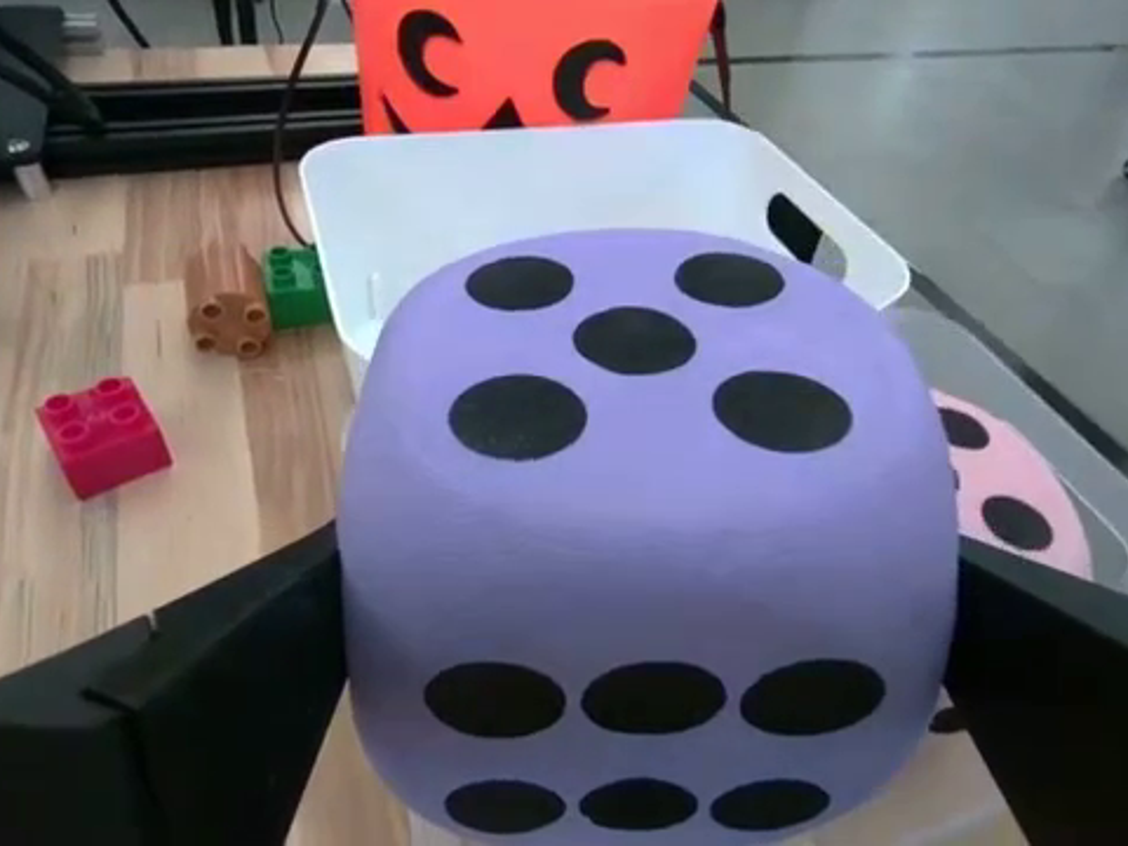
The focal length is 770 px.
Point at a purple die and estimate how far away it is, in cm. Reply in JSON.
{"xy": [647, 525], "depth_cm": 8.1}
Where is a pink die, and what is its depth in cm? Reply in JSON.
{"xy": [1018, 515], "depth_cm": 18.5}
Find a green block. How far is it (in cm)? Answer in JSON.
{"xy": [292, 266], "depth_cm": 33.9}
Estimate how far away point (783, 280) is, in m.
0.107
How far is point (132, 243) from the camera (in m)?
0.369
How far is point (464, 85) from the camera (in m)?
0.313
